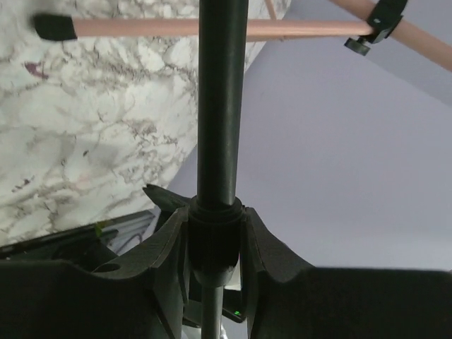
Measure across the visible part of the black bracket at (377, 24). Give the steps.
Actual size ≈ 2.9 cm
Opposite edges: (368, 17), (390, 34)
Apparent size = √((390 - 368)² + (34 - 17)²) = 28 px
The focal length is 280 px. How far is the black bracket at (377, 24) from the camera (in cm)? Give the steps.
Depth = focal length × actual size / apparent size = 280 × 2.9 / 28 = 29.0 cm
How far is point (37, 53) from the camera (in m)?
0.223
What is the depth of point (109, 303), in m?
0.048
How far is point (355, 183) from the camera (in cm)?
79.0
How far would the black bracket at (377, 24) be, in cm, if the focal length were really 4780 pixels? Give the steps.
Depth = focal length × actual size / apparent size = 4780 × 2.9 / 28 = 495.1 cm
